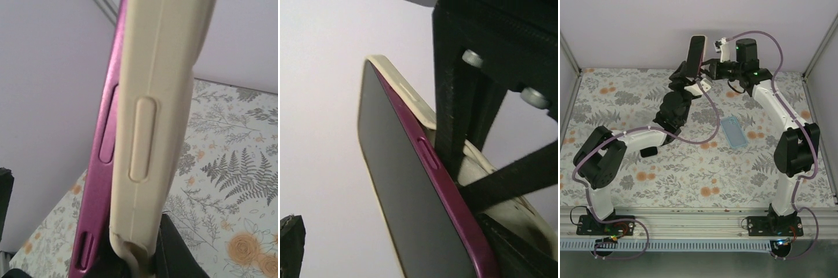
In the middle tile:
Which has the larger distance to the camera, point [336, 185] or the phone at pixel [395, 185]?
point [336, 185]

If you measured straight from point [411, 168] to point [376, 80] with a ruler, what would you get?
5.5 centimetres

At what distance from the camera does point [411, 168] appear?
11.1 centimetres

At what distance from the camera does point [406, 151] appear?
11.3 centimetres

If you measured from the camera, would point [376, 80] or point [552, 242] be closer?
point [552, 242]

